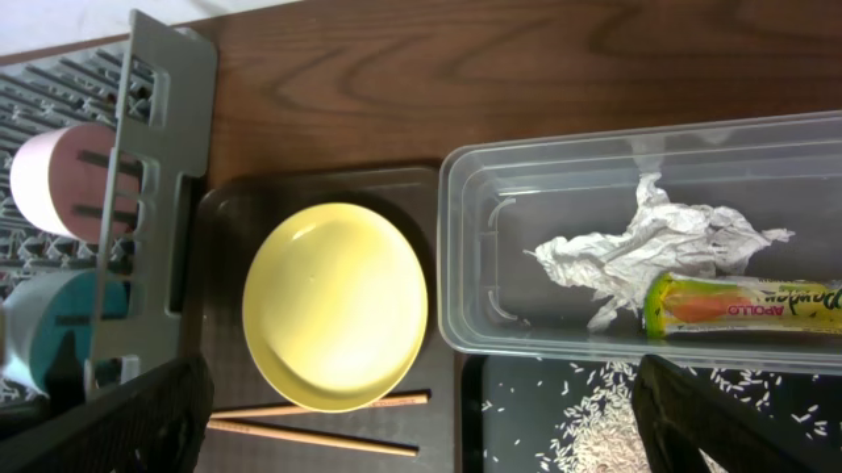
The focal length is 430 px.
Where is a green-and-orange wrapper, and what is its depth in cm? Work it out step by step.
Position in the image: (693, 304)
Edges: (742, 277), (742, 330)
Apparent span = 330 - 277 = 53 px
Actual span ≈ 3.5 cm
Distance from the camera = focal length × actual span / apparent span = 430 × 3.5 / 53 = 28.4 cm
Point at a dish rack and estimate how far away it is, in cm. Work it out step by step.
Position in the image: (133, 84)
Edges: (108, 45), (108, 359)
Apparent span = 359 - 45 = 314 px
Actual span ≈ 30.9 cm
Distance from the camera = focal length × actual span / apparent span = 430 × 30.9 / 314 = 42.3 cm
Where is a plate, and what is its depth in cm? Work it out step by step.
Position in the image: (334, 294)
Edges: (334, 204), (334, 411)
Apparent span = 411 - 204 = 207 px
Actual span ≈ 18.7 cm
Distance from the camera = focal length × actual span / apparent span = 430 × 18.7 / 207 = 38.8 cm
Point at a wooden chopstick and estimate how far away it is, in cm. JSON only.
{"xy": [320, 439], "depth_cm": 38.6}
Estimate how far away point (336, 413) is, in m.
0.387
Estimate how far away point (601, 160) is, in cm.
31.2
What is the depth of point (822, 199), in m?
0.299
